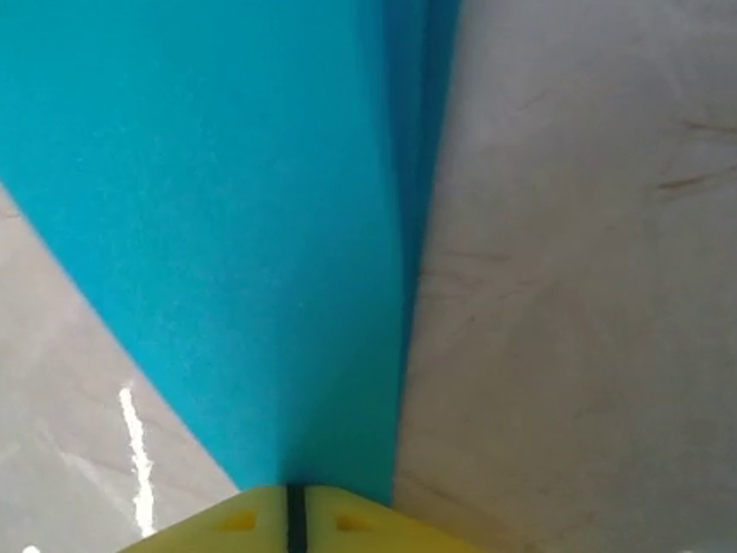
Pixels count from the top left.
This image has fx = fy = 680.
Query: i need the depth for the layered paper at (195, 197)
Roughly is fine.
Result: ~3 in
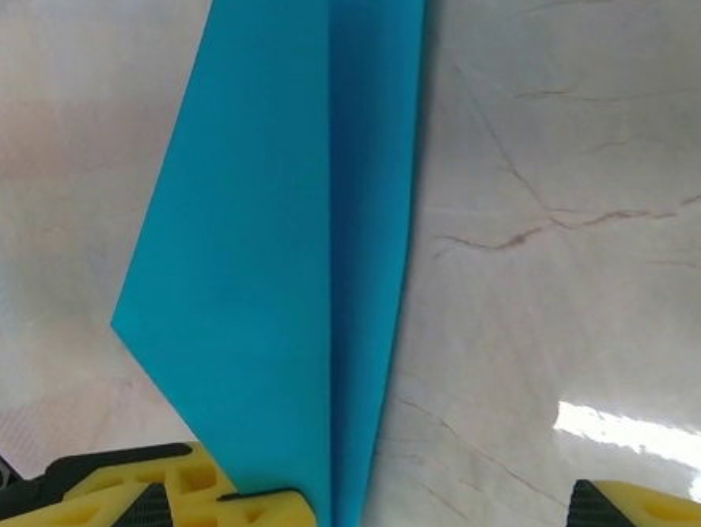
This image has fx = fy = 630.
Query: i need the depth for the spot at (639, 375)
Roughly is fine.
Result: ~5 in
